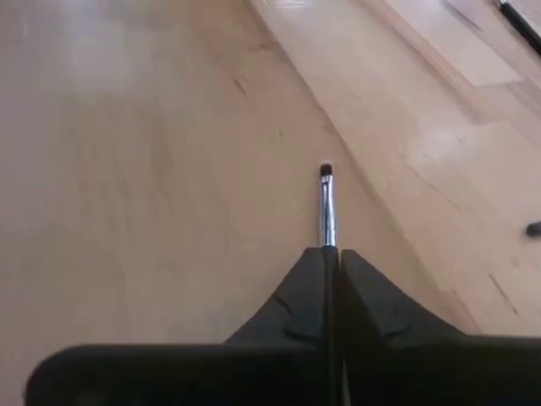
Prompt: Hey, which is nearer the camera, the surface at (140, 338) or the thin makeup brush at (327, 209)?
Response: surface at (140, 338)

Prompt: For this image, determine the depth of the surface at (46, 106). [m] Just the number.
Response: 0.148

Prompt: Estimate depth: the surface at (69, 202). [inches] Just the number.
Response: 5.0

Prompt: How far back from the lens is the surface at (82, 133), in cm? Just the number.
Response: 14.3

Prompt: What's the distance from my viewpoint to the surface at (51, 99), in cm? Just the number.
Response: 15.0

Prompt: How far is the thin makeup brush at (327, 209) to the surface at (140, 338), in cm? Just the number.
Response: 7.5

